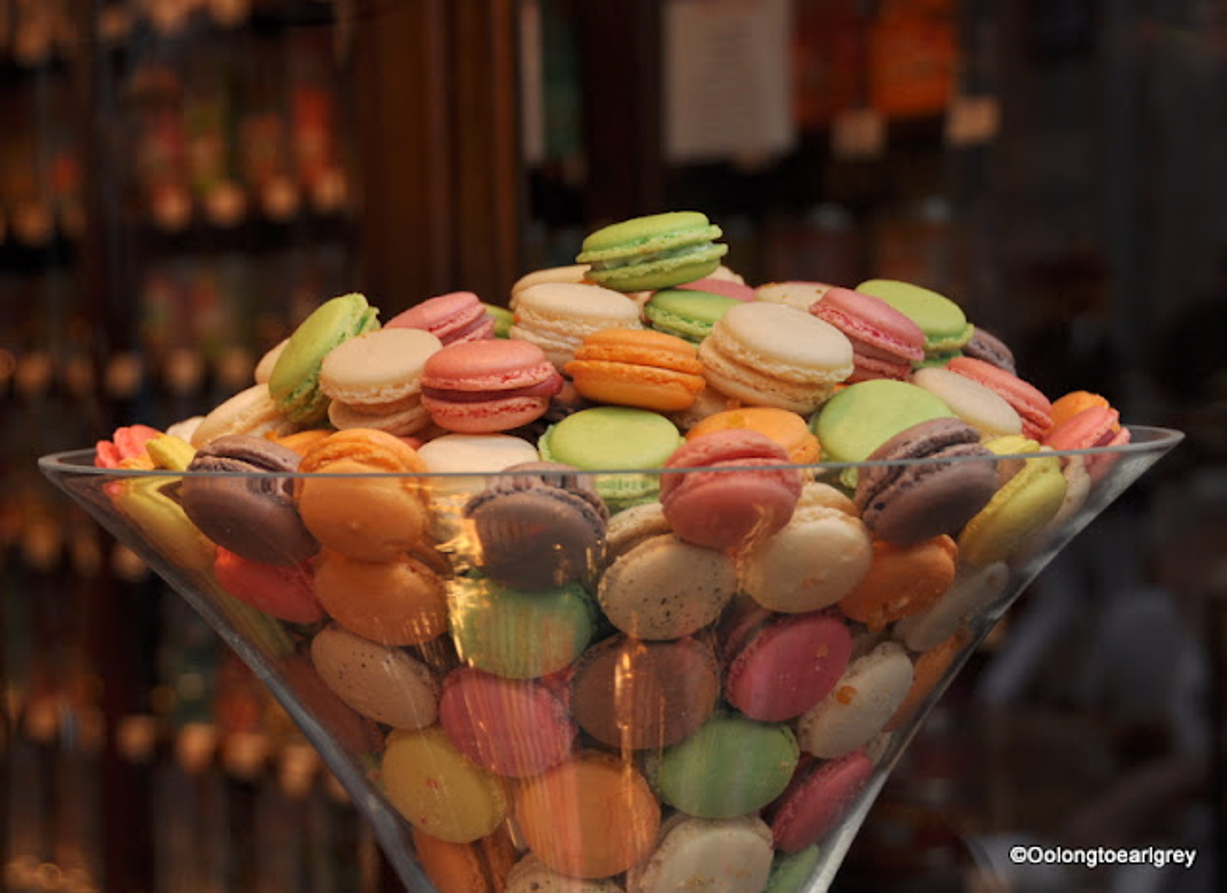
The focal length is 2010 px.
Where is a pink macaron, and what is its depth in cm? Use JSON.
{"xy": [729, 489], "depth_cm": 54.6}
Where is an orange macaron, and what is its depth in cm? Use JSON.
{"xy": [637, 368], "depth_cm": 62.0}
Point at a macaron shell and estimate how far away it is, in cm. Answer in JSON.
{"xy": [645, 690], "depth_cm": 57.7}
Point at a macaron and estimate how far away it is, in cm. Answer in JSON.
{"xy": [775, 357], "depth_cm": 62.5}
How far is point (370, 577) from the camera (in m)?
0.574
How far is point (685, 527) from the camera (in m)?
0.554
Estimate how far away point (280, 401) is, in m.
0.674
